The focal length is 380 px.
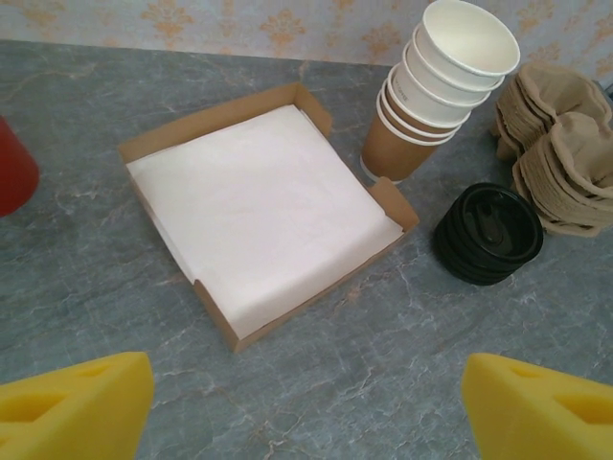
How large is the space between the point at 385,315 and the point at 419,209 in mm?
143

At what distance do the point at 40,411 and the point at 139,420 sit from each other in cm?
2.3

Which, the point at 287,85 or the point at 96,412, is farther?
the point at 287,85

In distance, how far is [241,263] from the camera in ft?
1.092

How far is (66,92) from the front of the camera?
1.371 ft

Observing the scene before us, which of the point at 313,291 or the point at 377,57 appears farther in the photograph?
the point at 377,57

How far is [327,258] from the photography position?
356 mm

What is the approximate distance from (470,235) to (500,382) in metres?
0.307

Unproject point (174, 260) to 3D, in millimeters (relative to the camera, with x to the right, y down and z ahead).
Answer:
(-120, 28, 354)

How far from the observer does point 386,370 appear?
348 millimetres

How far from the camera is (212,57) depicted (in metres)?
0.492

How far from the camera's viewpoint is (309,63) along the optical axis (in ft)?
1.731

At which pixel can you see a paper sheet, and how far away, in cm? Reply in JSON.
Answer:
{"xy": [259, 210], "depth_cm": 36.3}

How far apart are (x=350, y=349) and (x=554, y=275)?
276 millimetres

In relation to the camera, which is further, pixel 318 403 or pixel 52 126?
pixel 52 126

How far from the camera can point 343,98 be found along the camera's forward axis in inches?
20.02

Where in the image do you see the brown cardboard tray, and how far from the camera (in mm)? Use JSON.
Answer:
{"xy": [220, 120], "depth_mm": 394}

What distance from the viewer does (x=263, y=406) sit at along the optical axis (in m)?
0.312

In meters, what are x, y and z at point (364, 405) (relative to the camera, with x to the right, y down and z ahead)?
(0.055, 0.154, 0.329)
